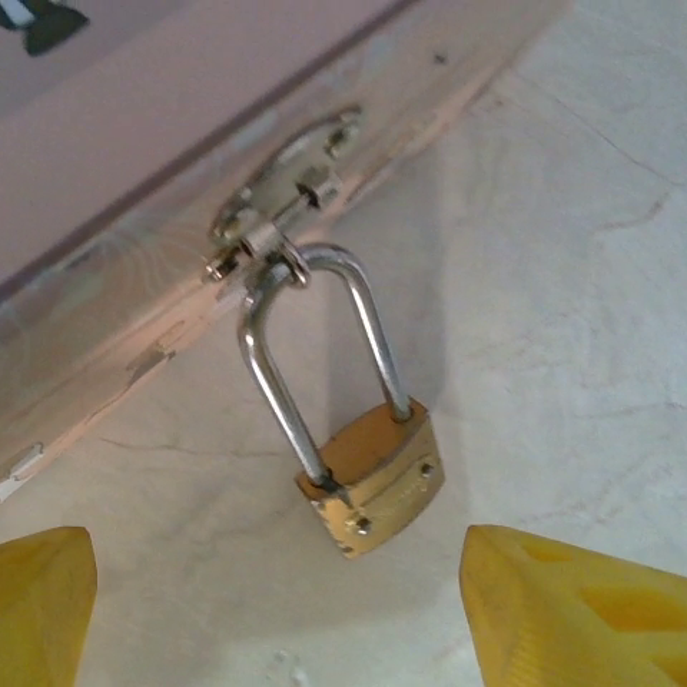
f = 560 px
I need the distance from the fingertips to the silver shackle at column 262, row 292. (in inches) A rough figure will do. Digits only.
2
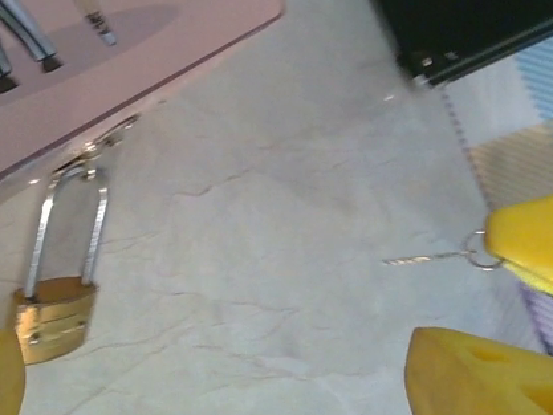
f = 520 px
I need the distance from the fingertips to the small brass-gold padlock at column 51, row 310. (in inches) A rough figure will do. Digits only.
4
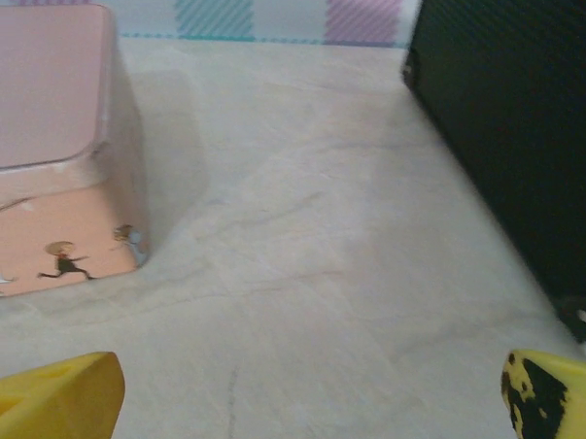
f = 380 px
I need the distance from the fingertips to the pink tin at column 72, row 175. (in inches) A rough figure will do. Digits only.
5
